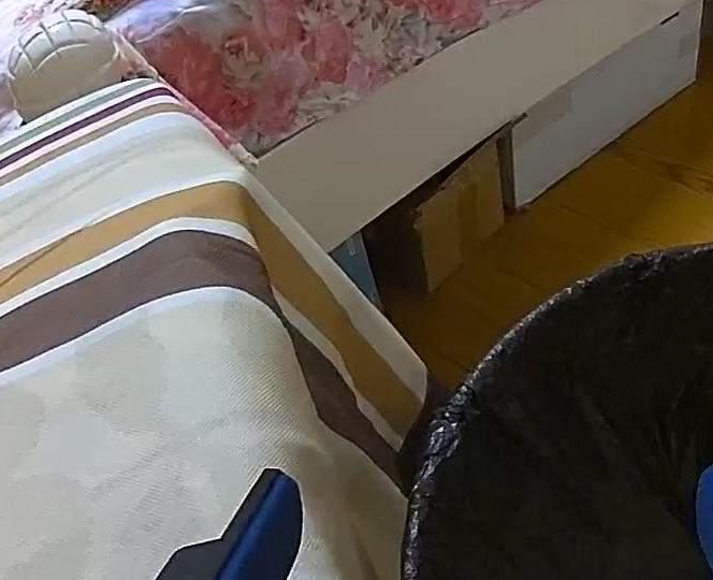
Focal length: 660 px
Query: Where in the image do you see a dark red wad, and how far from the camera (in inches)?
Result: This photo doesn't show any dark red wad.
Query: Now determine: the surface at (117, 164) or the surface at (14, 81), which is farther from the camera?
Result: The surface at (14, 81) is the farther one.
Query: From the camera, how far is the surface at (435, 163)?
Result: It's roughly 33.1 in from the lens.
Query: Can the camera see the bin right now? Answer yes or no.
Result: yes
